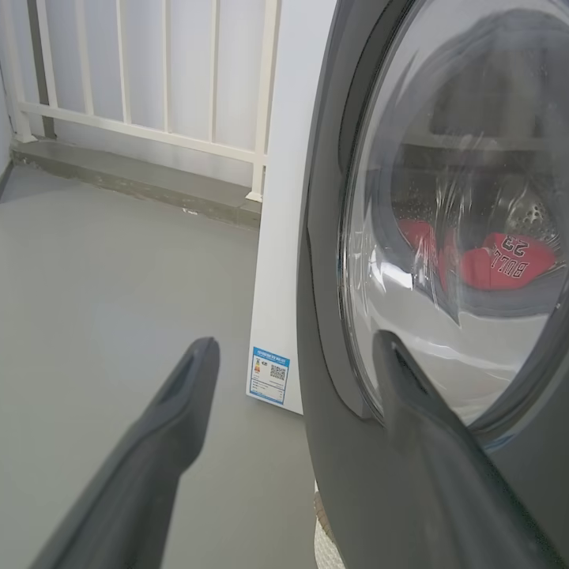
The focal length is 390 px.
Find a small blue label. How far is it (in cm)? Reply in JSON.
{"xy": [270, 376], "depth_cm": 62.6}
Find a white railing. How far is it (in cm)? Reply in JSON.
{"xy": [167, 88], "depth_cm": 117.8}
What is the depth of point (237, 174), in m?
1.317
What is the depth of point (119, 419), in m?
0.601
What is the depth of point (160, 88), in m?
1.186
